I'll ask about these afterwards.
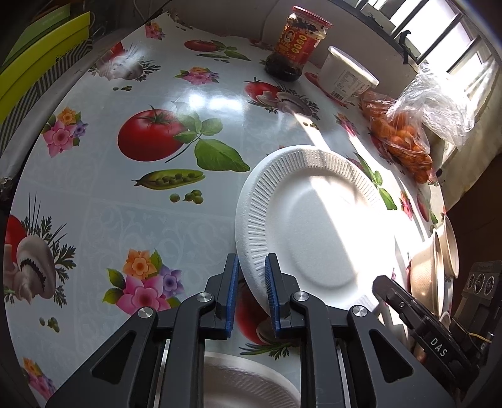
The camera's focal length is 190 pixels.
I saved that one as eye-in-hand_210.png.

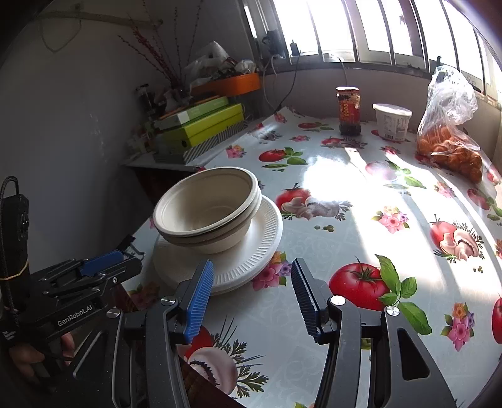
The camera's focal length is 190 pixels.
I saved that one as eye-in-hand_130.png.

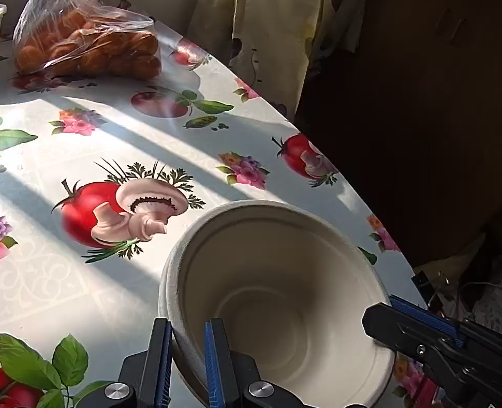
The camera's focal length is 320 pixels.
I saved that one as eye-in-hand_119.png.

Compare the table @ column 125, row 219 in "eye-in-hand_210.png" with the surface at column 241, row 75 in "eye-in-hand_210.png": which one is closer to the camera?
table @ column 125, row 219 in "eye-in-hand_210.png"

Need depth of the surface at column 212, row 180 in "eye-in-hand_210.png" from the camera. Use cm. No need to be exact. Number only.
15

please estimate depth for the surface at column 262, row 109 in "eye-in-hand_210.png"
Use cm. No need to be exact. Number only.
21

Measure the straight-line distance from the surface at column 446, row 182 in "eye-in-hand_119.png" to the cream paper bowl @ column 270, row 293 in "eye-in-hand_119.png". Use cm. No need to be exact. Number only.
87

